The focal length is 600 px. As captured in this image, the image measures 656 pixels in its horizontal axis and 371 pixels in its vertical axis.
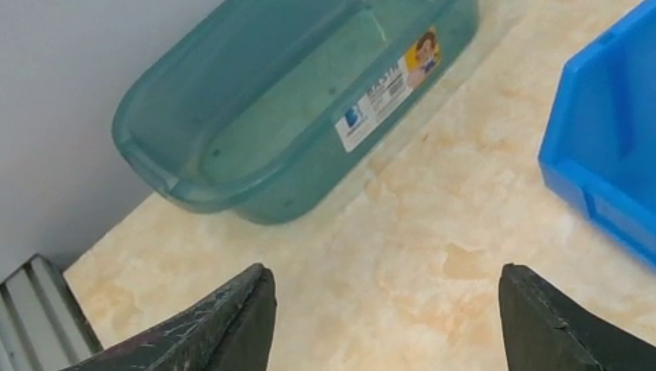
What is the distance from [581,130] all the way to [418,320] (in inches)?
6.66

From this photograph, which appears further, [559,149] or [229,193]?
[229,193]

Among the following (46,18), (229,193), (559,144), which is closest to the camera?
(559,144)

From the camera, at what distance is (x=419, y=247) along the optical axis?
17.83 inches

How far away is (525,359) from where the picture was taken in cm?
11.6

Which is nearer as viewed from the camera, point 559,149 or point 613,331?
point 613,331

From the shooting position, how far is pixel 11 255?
2.099 feet

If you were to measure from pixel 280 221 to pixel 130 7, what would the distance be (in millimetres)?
258

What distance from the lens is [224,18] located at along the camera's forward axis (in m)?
0.641

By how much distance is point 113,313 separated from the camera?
0.555 m

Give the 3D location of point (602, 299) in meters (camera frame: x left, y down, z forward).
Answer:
(-0.175, 0.073, 0.365)

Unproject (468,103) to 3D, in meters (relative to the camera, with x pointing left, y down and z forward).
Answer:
(-0.125, -0.072, 0.522)

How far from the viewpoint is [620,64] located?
356 millimetres

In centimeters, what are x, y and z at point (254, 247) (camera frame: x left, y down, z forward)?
(6.1, 5.3, 52.9)

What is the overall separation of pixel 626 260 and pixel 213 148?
1.371 feet

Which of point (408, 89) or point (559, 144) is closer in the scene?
point (559, 144)

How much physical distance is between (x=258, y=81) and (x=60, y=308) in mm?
293

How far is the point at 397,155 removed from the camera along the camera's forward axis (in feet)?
1.710

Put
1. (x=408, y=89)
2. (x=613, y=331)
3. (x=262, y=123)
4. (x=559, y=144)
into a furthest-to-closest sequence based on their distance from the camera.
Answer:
(x=262, y=123), (x=408, y=89), (x=559, y=144), (x=613, y=331)

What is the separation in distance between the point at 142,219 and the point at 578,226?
0.416m

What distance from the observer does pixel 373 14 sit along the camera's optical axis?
2.195 feet

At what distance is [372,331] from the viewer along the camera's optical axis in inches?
16.82

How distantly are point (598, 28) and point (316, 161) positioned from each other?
276mm
